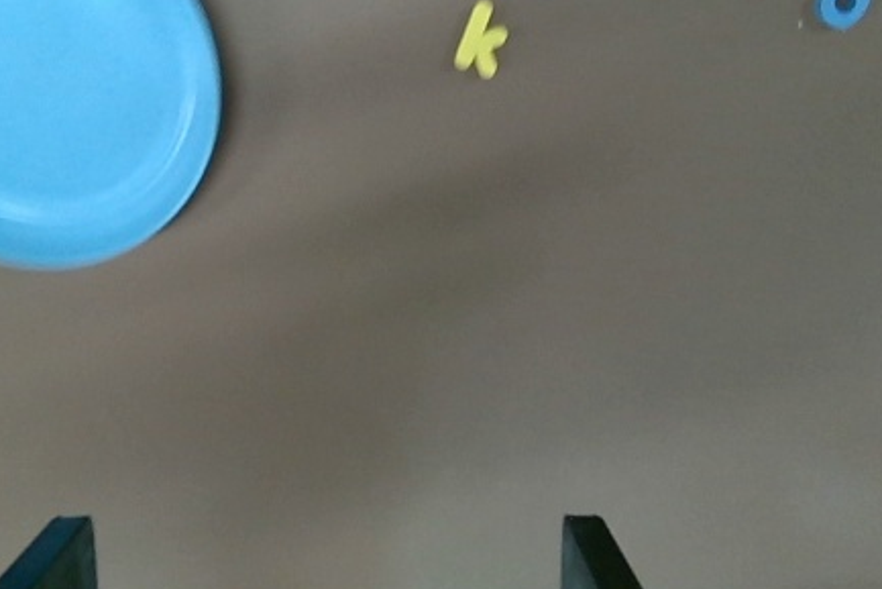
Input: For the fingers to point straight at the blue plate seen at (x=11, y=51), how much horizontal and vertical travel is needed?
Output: Left: 176 millimetres, up: 134 millimetres
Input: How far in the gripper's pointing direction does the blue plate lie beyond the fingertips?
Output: About 243 millimetres
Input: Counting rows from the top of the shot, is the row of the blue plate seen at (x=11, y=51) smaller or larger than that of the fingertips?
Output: Smaller
